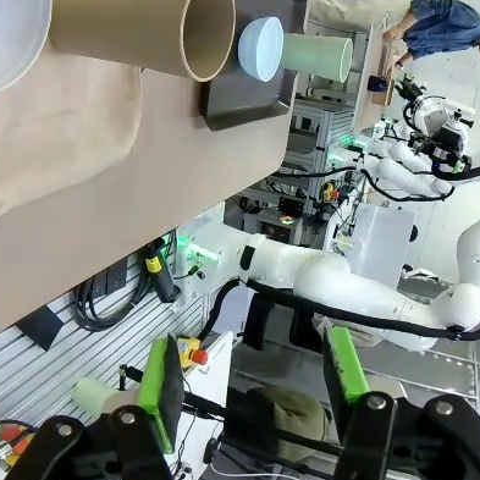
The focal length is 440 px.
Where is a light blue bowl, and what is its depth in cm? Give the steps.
Position in the image: (261, 40)
Edge pixels: (260, 18), (260, 80)
Span in pixels = 80 - 18 = 62 px
True span ~ 10.2 cm
Depth = focal length * true span / span in pixels = 440 * 10.2 / 62 = 72.4 cm
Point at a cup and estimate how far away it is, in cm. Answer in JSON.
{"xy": [166, 25], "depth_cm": 29.5}
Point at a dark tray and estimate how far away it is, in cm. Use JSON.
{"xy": [235, 100], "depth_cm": 77.9}
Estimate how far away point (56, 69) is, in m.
0.373
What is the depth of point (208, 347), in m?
1.248
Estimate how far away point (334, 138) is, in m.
2.531
